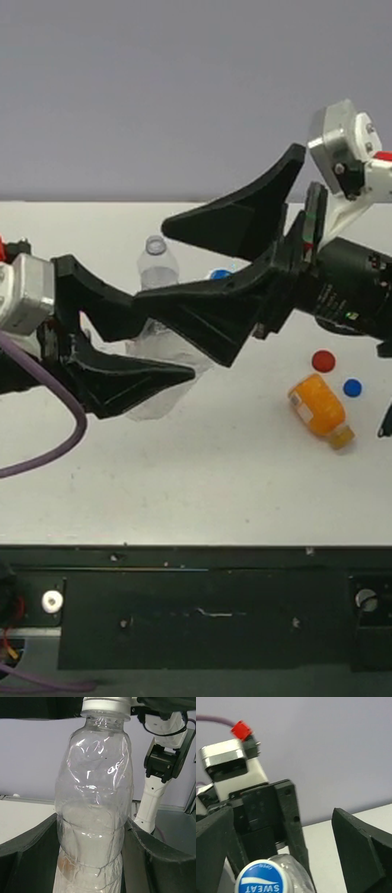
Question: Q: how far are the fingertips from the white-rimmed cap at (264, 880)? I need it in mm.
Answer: 59 mm in a straight line.

